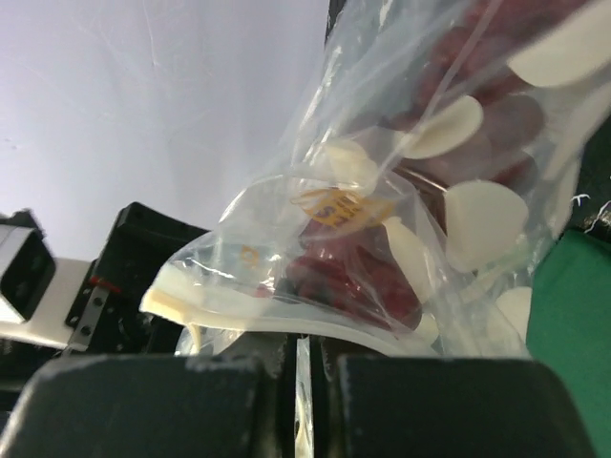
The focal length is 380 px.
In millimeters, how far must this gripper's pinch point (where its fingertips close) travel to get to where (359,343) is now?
69

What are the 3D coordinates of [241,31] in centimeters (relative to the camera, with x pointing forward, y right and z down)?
(50.5, -9.3, -27.5)

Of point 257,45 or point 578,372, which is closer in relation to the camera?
point 578,372

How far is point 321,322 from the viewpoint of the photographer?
95 mm

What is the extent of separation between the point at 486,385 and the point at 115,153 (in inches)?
24.30

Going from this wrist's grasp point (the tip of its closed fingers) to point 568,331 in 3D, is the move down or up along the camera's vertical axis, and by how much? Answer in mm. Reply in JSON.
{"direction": "down", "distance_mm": 53}

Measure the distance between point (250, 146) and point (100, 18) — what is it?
28.5 cm

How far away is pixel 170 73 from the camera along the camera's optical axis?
50.6 cm

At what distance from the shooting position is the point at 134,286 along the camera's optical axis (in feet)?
0.81

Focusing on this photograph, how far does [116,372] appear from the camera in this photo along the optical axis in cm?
3.3

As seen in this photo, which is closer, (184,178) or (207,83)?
(207,83)

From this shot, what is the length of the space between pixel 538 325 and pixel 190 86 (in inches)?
20.05

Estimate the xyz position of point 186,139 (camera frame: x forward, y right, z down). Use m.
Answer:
(0.591, -0.194, -0.148)

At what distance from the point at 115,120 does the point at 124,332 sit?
1.266ft

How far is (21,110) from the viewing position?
45.8 cm

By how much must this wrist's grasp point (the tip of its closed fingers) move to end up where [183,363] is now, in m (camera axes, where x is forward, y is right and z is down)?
(-0.115, -0.010, -0.008)

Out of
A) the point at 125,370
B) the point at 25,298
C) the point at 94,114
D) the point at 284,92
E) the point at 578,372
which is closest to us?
the point at 125,370

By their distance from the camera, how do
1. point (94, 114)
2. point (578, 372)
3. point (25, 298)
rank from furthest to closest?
point (94, 114)
point (578, 372)
point (25, 298)

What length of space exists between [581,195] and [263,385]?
0.946 ft

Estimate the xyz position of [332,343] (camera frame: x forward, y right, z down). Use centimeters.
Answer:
(8.1, 0.5, 2.4)

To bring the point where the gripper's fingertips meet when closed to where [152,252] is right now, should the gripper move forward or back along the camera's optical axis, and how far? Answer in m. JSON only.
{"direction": "forward", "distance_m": 0.119}

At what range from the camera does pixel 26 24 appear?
0.40 meters

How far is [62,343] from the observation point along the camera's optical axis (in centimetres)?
21.9

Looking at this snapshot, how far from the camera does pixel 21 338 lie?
210 millimetres

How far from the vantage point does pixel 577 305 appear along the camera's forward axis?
0.26 metres

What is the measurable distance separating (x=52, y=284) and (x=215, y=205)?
49.8 centimetres

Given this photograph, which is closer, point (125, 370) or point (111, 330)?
point (125, 370)
